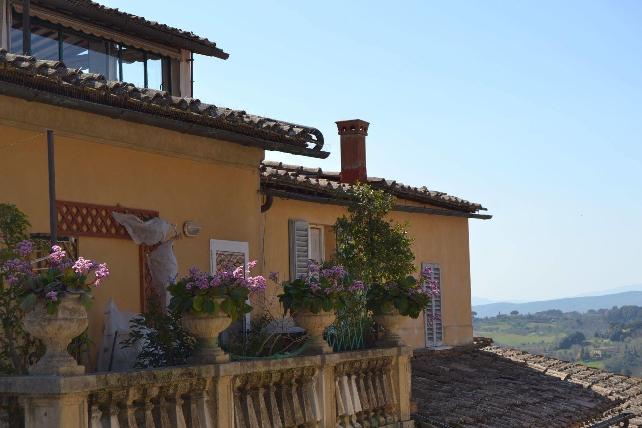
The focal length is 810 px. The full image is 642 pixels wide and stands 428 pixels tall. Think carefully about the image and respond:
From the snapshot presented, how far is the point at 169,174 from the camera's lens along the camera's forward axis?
10.0 m

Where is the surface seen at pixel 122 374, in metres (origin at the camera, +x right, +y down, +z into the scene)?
(-1.48, 1.20, 6.02)

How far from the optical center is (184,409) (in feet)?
22.4

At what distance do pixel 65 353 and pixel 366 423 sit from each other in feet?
14.1

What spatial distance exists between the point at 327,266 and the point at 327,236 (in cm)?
357

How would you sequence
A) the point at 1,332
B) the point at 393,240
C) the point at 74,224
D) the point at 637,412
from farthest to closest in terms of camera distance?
the point at 637,412 → the point at 393,240 → the point at 74,224 → the point at 1,332

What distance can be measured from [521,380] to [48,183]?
10.7m

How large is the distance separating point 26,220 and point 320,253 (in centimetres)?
713

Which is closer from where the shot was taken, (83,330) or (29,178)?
(83,330)

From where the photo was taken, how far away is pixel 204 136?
1018cm

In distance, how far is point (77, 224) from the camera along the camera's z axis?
8.76 m

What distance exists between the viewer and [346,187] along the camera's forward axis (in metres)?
12.8

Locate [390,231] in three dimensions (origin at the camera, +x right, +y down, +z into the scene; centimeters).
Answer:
(96, 24, 1123)

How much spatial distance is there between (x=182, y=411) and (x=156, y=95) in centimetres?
356

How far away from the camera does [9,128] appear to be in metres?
8.17

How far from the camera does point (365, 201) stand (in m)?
11.4

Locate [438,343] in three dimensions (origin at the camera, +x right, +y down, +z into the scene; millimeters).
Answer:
(2456, 2701, 16859)

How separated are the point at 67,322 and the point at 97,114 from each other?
3.61m

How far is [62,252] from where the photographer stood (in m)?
6.20

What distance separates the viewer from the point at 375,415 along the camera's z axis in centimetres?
941

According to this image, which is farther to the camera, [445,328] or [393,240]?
[445,328]

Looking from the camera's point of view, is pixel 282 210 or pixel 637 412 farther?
pixel 637 412

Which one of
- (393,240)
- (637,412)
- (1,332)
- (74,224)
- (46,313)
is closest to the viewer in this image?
(46,313)
